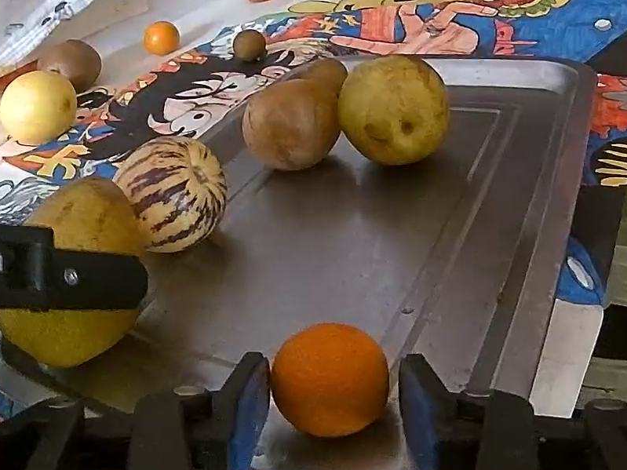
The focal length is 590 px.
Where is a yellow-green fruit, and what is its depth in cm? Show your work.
Position in the image: (395, 102)
Edge pixels: (338, 110), (449, 110)
Size in pixels = 449 − 338 = 111 px
Actual size ≈ 4.9 cm
Distance from the camera = focal length × actual size ÷ size in pixels = 590 × 4.9 ÷ 111 = 26.0 cm
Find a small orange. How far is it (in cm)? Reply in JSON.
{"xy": [329, 374], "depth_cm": 13.3}
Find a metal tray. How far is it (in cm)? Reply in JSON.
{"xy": [442, 254], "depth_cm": 22.0}
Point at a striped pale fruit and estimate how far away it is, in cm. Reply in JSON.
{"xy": [172, 183], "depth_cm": 22.6}
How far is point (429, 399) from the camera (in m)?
0.106
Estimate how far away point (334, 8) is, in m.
0.554
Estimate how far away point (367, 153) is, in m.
0.262
